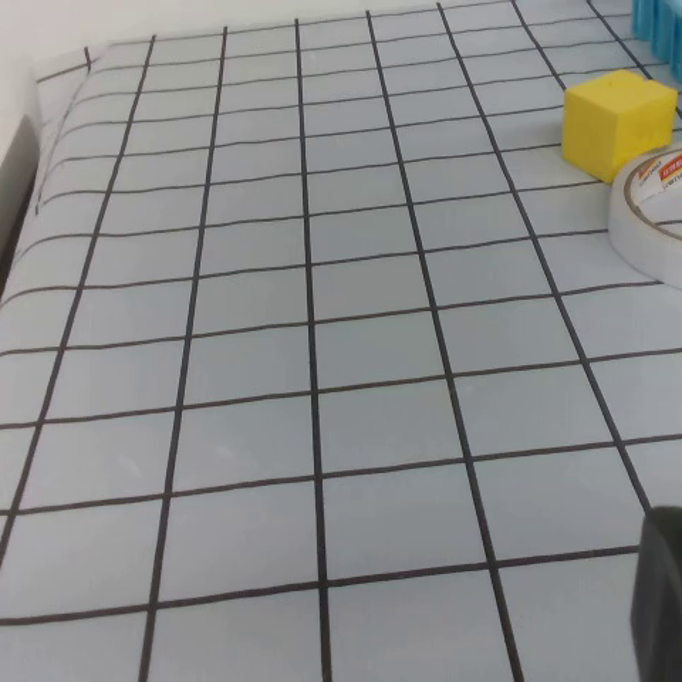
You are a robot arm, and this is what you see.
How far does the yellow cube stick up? Approximately 3.9 cm.
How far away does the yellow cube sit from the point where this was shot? Approximately 39.1 cm.
